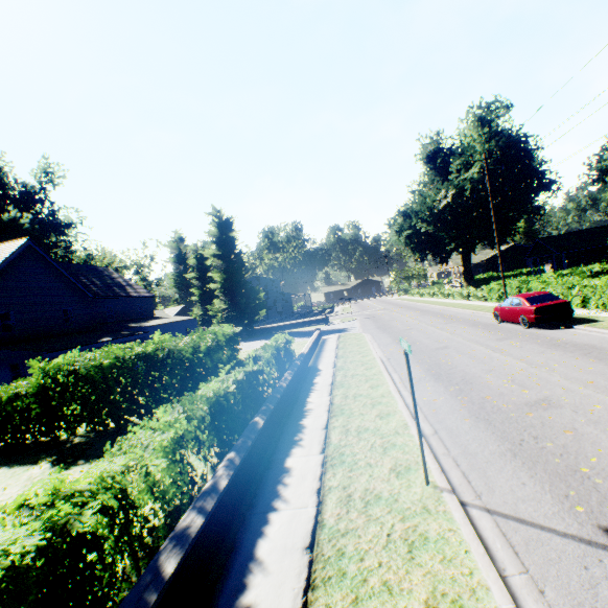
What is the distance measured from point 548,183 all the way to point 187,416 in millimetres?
59866

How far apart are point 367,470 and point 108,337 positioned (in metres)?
24.6

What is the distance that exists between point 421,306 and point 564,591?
39795mm

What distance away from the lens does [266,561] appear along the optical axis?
14.1ft

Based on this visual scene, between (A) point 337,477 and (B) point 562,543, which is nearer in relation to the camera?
(B) point 562,543

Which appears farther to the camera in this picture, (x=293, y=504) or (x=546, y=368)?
(x=546, y=368)

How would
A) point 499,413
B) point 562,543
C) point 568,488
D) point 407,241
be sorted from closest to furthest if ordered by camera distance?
point 562,543 < point 568,488 < point 499,413 < point 407,241

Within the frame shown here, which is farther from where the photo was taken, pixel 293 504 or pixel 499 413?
pixel 499 413

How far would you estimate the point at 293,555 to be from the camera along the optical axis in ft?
14.2

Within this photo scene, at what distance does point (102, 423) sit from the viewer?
35.3ft

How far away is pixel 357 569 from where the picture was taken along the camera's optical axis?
12.9 ft

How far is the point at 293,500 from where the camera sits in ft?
18.2

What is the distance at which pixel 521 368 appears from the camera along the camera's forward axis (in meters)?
10.7

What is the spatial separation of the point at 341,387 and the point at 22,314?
79.6 feet

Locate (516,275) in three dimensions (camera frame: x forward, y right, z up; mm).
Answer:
(58521, 36980, 4858)

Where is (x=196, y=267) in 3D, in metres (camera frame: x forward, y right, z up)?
(58.85, -18.80, 6.20)

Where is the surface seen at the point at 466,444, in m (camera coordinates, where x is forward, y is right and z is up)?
(6.62, 3.25, -2.82)

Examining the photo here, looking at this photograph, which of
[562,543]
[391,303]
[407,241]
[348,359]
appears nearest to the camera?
[562,543]

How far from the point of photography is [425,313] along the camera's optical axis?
105 ft

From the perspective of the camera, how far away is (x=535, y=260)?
61737mm

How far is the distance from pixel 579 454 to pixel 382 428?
3.55 metres

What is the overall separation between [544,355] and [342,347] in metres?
10.6

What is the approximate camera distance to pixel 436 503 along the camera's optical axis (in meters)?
4.87
